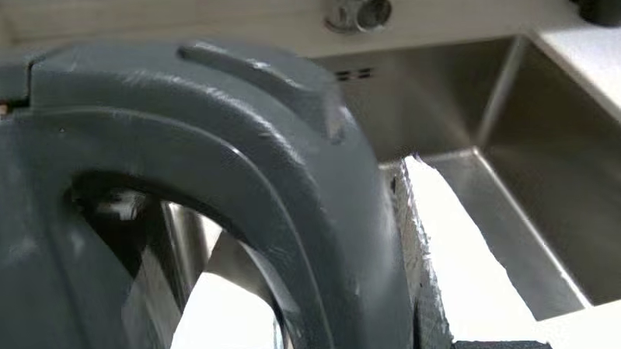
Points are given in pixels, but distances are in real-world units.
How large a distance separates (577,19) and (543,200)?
0.260 meters

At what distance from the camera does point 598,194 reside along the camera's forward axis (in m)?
0.630

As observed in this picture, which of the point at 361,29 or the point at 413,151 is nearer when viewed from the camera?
the point at 361,29

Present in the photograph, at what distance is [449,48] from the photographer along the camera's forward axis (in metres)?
0.699

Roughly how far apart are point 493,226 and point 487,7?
0.310m

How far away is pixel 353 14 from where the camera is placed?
61.3cm

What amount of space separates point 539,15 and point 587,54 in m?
0.097

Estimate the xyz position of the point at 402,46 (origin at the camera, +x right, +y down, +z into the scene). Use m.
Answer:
(0.120, -0.166, 0.677)

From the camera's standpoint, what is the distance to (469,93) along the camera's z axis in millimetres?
766

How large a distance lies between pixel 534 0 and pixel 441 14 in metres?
0.150

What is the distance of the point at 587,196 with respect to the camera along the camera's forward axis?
646 millimetres

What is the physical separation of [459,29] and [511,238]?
0.985 ft

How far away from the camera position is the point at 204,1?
65.4cm

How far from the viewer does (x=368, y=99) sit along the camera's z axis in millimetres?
719

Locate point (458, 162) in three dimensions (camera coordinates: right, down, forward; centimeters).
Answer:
(24.0, -1.9, 83.0)

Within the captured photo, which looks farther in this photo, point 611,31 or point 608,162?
point 611,31

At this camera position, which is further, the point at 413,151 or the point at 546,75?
the point at 413,151

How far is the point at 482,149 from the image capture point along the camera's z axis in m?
0.834

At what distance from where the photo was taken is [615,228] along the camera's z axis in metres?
0.607

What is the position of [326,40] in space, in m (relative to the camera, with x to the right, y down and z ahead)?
(0.020, -0.170, 0.661)

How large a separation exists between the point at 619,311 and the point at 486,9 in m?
0.472
